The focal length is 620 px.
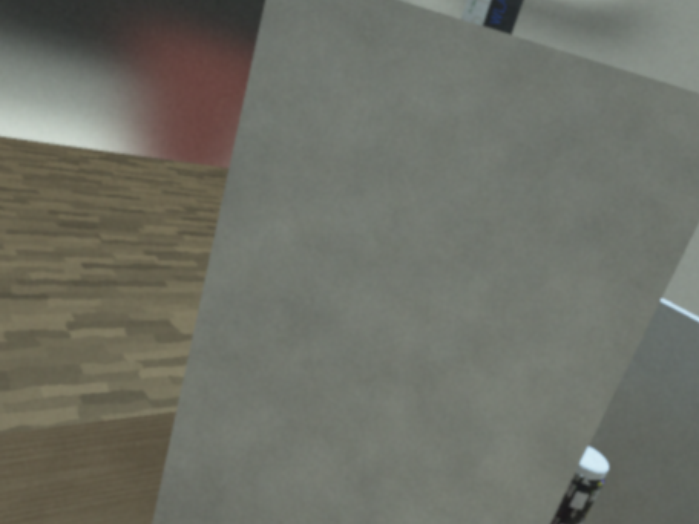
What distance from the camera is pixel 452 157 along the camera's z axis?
0.409m

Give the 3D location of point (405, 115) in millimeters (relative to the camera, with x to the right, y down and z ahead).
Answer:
(37, -97, 416)

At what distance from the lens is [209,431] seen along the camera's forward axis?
0.535 m

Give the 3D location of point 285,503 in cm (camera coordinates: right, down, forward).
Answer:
(-5.3, 20.3, 52.1)

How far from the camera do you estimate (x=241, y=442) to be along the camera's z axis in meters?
0.525

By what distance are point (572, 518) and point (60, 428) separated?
2.043 feet

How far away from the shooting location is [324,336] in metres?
0.474

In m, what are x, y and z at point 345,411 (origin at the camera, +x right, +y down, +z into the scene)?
(-0.003, 0.116, 0.480)

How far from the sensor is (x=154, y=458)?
72.6cm

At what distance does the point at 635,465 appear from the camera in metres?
1.076

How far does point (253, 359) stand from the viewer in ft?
1.649

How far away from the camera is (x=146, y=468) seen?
709mm

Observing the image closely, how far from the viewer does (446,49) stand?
398 millimetres
